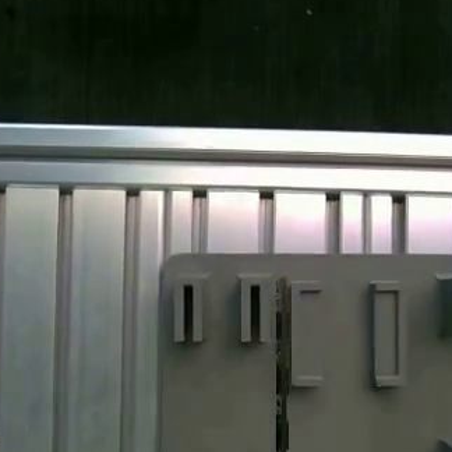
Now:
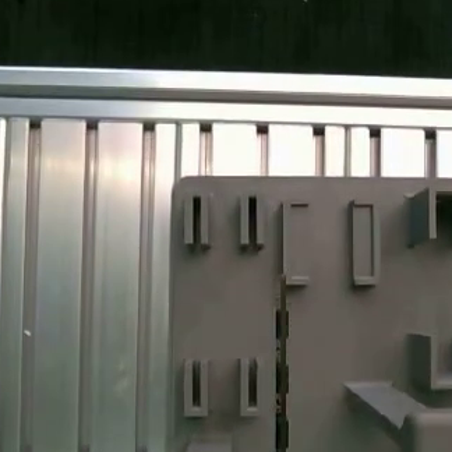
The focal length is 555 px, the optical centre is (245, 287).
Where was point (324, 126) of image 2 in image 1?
[339, 192]
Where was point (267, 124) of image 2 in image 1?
[272, 191]
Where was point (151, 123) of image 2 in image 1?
[135, 189]
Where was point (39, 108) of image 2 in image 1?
[5, 171]
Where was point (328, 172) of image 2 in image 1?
[344, 247]
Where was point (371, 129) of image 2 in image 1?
[394, 195]
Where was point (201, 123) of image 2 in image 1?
[194, 189]
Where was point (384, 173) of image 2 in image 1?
[410, 249]
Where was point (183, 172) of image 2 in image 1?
[173, 247]
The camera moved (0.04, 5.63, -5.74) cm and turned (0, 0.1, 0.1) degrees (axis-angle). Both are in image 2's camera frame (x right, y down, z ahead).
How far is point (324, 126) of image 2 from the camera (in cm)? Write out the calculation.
In image 1: (339, 192)
Lens distortion: small
Corrected for the turn = (339, 192) rotated by (0, -0.1, -0.1) degrees = (338, 192)
Disparity in y = 192 - 126 = 66 px
Pixels from centre = 192 - 287 = -95 px
Depth = (focal length · move down - pixels from centre · move ahead) / disparity = (555 · 5.63 - (-95) · (-5.74)) / 66 = (3124.65 - 545.3) / 66 = 2579.35 / 66 = 39.1 cm
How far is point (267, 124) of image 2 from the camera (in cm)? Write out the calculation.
In image 1: (272, 191)
Lens distortion: small
Corrected for the turn = (272, 191) rotated by (0, -0.1, -0.1) degrees = (271, 191)
Disparity in y = 191 - 124 = 67 px
Pixels from centre = 191 - 287 = -96 px
Depth = (focal length · move down - pixels from centre · move ahead) / disparity = (555 · 5.63 - (-96) · (-5.74)) / 67 = (3124.65 - 551.04) / 67 = 2573.61 / 67 = 38.4 cm
